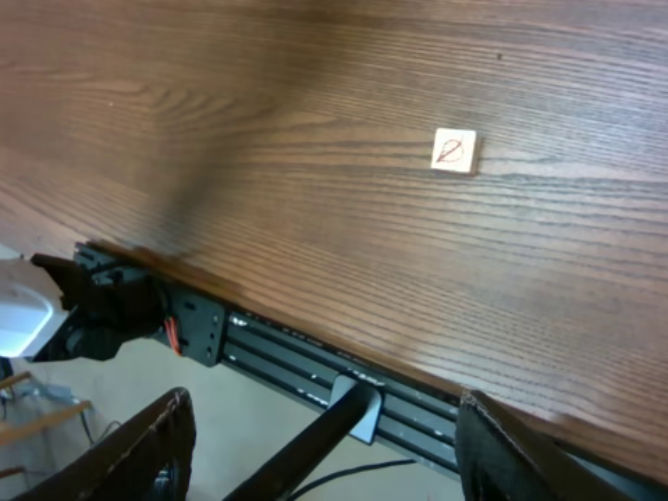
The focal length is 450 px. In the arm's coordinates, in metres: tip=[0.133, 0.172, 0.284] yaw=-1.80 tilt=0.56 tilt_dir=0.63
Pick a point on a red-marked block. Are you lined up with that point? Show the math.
Red-marked block: pixel (455, 150)
Spot straight below the gripper: (484, 268)
Offset right in the picture ≈ -0.020 m
Offset up in the picture ≈ 0.090 m
Picture right, in the arm's axes = (cos(yaw), sin(yaw)) = (cos(-1.80), sin(-1.80)) = (-0.227, -0.974)
Picture up, in the arm's axes = (-sin(yaw), cos(yaw)) = (0.974, -0.227)
Move = offset right × picture right + offset up × picture up = -0.020 × (-0.227, -0.974) + 0.090 × (0.974, -0.227) = (0.092, -0.001) m
Goal = tip + move = (0.133, 0.172) + (0.092, -0.001) = (0.225, 0.171) m
Distance to move = √(0.092² + (-0.001)²) = 0.092 m
Lined up (within 0.02 m)? 0.092 ≥ 0.02, so no
